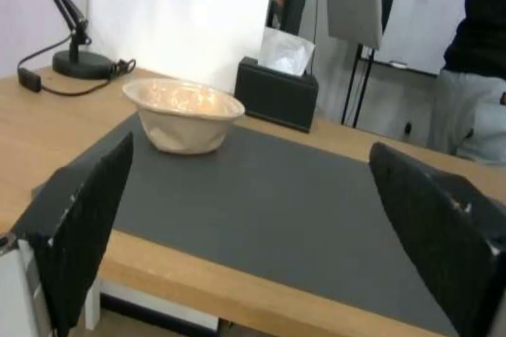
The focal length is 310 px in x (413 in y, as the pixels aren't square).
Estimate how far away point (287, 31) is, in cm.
99.9
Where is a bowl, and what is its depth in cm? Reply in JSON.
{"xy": [183, 122], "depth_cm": 48.3}
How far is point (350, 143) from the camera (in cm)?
77.0
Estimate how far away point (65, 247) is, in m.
0.083
